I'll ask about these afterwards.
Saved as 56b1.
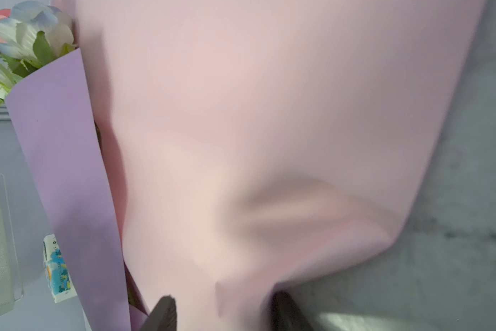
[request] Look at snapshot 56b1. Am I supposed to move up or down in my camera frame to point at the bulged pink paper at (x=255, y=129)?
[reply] In my own camera frame, to point at the bulged pink paper at (x=255, y=129) I have to go up.
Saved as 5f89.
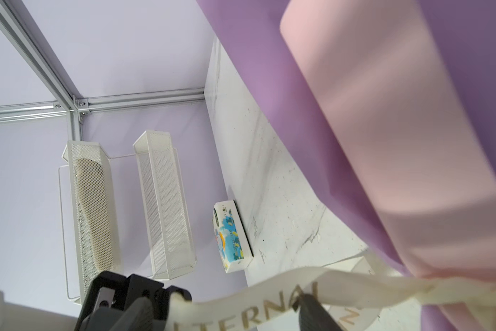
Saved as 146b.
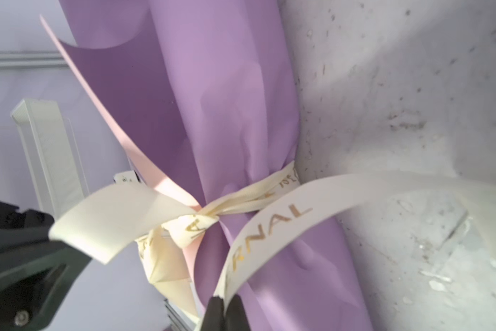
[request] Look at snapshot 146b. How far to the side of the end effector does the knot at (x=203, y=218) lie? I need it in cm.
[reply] The side-to-side move that centers the gripper on the knot at (x=203, y=218) is 0.8 centimeters left.
